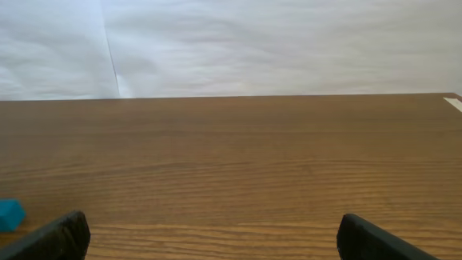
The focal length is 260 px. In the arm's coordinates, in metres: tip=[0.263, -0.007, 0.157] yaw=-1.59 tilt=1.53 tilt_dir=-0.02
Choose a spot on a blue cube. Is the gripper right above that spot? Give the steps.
Blue cube: at (3, 215)
Going straight down, the gripper lands: below the picture
Gap right in the picture ≈ -0.247 m
Gap up in the picture ≈ 0.142 m
Picture right, in the arm's axes = (cos(yaw), sin(yaw)) = (cos(-1.59), sin(-1.59)) = (-0.019, -1.000)
Picture up, in the arm's axes = (-sin(yaw), cos(yaw)) = (1.000, -0.019)
Move = gap right * picture right + gap up * picture up = -0.247 * (-0.019, -1.000) + 0.142 * (1.000, -0.019) = (0.147, 0.244) m
Goal = tip + move = (0.263, -0.007) + (0.147, 0.244) = (0.410, 0.237) m
Distance to move = sqrt(0.147^2 + 0.244^2) = 0.285 m
Lined up (within 0.02 m)? 0.285 >= 0.02, so no
